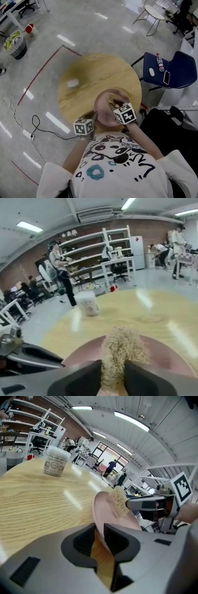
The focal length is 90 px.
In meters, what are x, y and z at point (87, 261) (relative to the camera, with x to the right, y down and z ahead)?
(-0.547, -1.658, 4.290)

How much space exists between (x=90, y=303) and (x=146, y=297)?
0.224m

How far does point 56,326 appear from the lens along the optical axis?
354 mm

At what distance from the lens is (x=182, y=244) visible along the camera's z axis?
1.795m

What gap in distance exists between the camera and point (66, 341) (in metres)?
0.258

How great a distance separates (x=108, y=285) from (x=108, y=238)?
2657mm

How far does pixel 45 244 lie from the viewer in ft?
13.452

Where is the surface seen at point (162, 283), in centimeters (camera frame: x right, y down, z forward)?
(175.6, -44.5, 218.9)

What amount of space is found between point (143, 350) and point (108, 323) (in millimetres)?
178

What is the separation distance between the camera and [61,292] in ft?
12.190

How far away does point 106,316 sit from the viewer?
30.6cm

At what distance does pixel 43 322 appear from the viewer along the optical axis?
7.196ft

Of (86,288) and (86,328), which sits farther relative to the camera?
(86,288)

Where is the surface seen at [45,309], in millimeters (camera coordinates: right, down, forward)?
(-1876, 366, 2966)

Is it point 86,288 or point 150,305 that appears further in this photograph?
point 86,288

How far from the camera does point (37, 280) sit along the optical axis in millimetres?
4336

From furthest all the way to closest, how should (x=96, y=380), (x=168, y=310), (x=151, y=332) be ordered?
(x=168, y=310) > (x=151, y=332) > (x=96, y=380)

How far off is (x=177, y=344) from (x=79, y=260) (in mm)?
4325

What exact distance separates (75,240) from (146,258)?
336.7 centimetres

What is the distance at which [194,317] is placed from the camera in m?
0.171

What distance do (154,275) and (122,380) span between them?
3.620 meters

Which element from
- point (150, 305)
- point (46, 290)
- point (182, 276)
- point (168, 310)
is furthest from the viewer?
point (46, 290)

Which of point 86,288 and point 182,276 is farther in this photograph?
point 182,276
